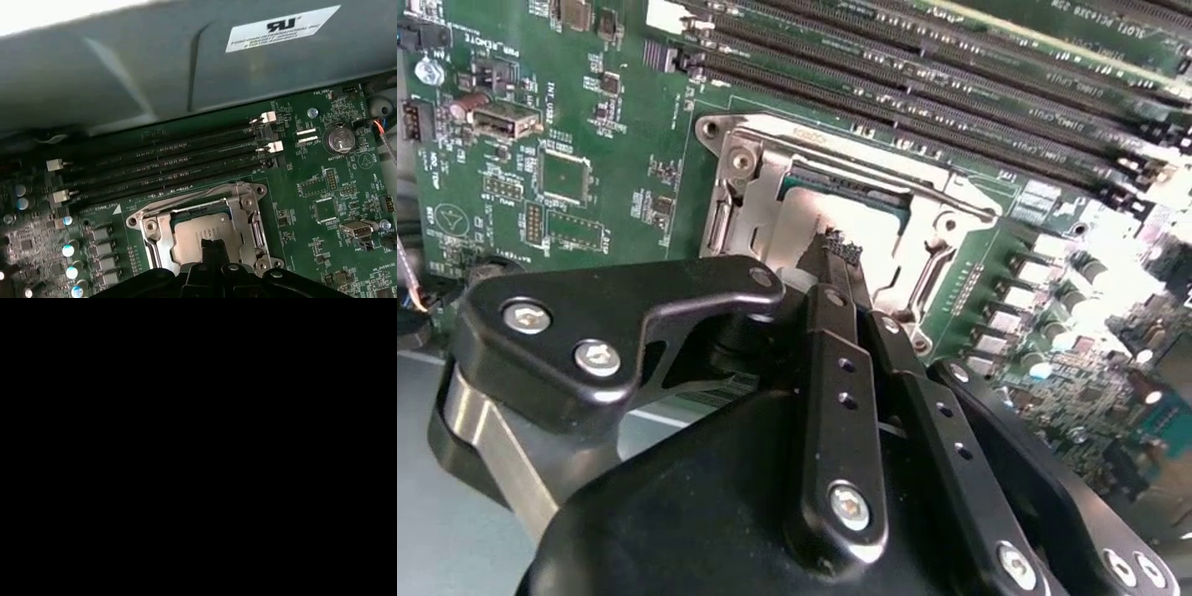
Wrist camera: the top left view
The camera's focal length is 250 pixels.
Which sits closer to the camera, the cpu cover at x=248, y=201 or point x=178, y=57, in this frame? Point x=178, y=57
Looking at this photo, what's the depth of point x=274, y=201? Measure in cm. 18.0 cm
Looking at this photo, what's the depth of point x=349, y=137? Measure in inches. 7.0 in
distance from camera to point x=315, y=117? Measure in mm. 182 mm
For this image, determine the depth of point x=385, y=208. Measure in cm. 18.1 cm
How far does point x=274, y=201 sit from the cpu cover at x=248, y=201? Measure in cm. 2.2 cm
